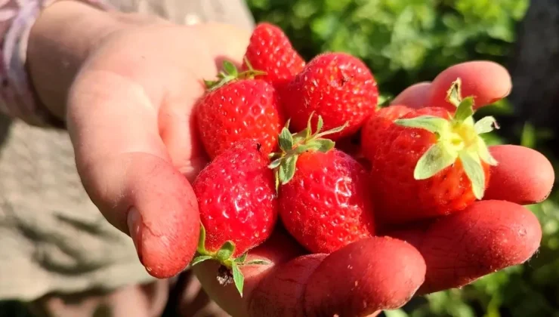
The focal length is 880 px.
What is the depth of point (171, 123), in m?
0.278
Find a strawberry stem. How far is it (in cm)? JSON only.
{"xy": [455, 141], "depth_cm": 24.0}
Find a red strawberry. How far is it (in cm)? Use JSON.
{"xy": [236, 204], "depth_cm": 24.8}
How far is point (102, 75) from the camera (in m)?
0.260
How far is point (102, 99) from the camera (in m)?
0.250
